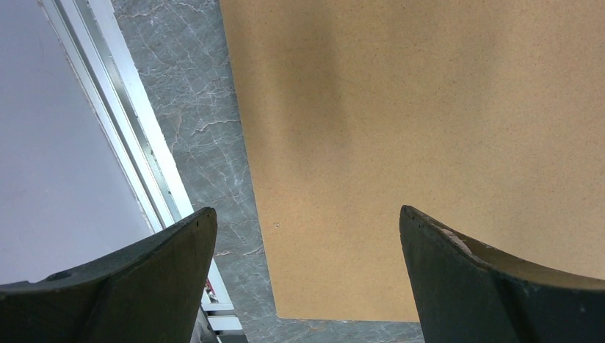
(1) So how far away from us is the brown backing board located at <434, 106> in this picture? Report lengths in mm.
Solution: Approximately 182 millimetres.
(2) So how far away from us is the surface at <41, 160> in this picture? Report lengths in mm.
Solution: Approximately 221 millimetres.
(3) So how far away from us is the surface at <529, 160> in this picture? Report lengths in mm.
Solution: Approximately 189 millimetres.
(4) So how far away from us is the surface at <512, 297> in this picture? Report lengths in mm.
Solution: Approximately 65 millimetres.
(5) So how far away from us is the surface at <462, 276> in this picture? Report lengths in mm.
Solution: Approximately 86 millimetres.
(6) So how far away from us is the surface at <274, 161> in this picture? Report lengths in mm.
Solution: Approximately 211 millimetres.
